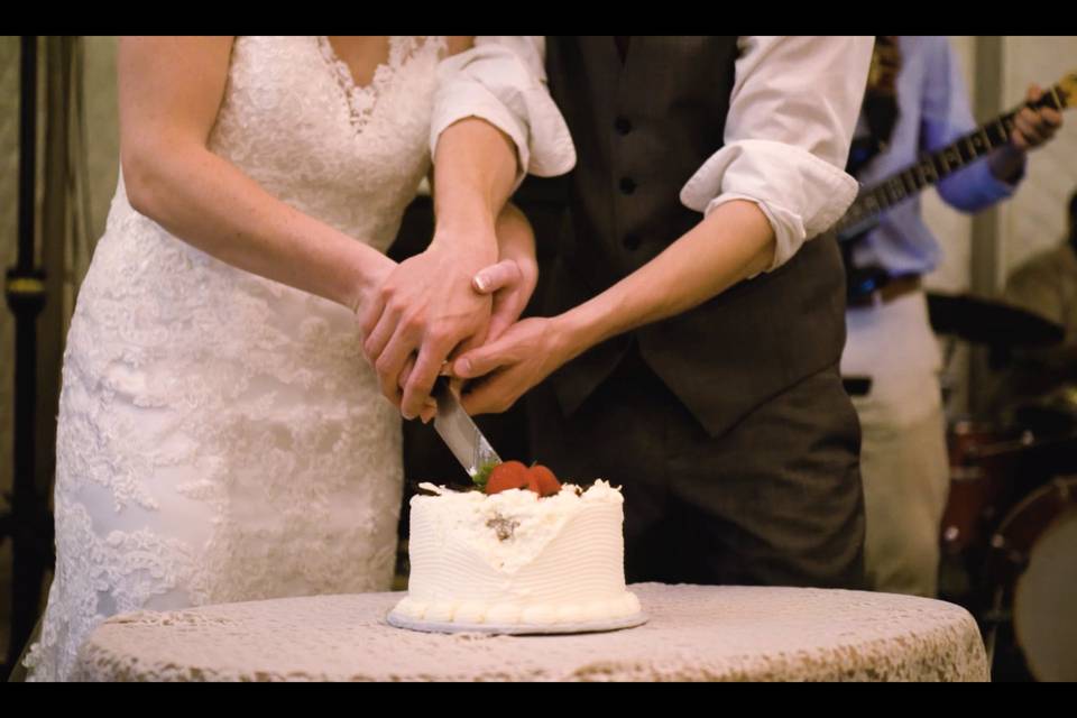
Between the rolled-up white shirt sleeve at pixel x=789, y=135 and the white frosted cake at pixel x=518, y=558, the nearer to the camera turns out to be the white frosted cake.
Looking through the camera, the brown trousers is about 2.05m away.
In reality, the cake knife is 0.03m wide.
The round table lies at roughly 1.42m from the camera.
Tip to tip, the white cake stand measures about 0.21m.
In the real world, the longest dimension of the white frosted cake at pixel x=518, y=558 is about 0.18m.
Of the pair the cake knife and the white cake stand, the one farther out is the cake knife.
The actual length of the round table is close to 0.68m.
